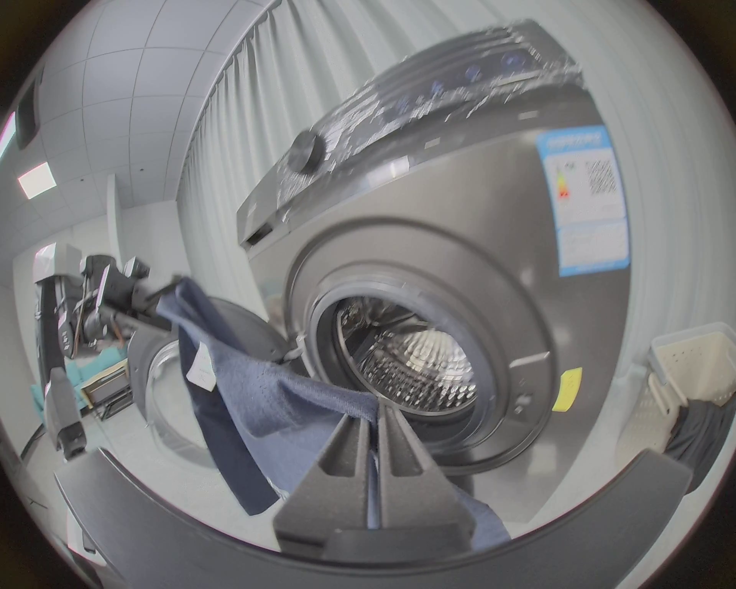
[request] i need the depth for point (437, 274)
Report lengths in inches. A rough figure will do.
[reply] 8
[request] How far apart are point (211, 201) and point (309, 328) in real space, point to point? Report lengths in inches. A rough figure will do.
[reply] 88
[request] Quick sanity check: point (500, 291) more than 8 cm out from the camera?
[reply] yes
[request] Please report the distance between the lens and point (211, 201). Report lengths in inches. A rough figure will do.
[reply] 63
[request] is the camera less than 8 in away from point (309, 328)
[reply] no
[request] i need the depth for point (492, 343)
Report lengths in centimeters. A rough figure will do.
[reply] 18
